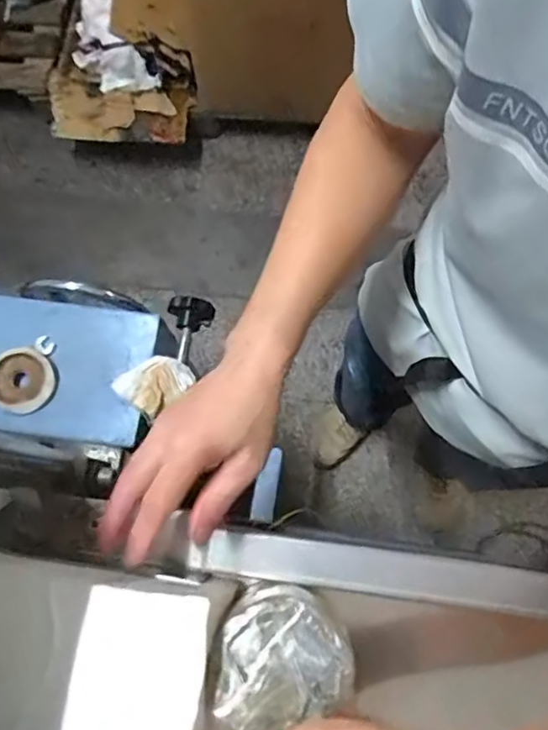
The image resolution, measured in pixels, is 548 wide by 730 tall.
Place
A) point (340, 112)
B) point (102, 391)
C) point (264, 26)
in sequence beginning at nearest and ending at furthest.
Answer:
point (340, 112) → point (102, 391) → point (264, 26)

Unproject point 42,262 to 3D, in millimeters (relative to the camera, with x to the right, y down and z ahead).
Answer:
(-691, -307, 1678)

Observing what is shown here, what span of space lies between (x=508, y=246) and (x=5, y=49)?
5.854 ft

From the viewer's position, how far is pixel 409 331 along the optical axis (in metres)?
0.550

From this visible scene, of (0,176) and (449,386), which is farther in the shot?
(0,176)

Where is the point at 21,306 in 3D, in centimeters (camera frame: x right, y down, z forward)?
(-31.1, -7.3, 69.4)

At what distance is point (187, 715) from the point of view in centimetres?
34.4

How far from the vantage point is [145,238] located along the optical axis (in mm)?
1571

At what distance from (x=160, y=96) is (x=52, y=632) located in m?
1.459

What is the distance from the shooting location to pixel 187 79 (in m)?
1.530

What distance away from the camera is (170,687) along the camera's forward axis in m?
0.351

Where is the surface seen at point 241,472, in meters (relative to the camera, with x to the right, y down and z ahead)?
(-0.021, 0.071, 0.375)

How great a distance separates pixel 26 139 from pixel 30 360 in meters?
1.189

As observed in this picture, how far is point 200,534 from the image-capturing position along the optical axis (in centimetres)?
38.1

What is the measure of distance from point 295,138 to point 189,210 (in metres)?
0.417

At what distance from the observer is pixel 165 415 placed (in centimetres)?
38.8

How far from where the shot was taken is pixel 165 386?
639mm

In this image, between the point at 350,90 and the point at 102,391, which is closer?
the point at 350,90

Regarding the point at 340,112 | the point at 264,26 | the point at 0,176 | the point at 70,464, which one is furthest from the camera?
the point at 0,176

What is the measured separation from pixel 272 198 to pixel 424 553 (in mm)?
1383

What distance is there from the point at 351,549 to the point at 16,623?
247mm

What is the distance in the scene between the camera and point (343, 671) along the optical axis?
36.6cm

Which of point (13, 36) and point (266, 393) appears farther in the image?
point (13, 36)
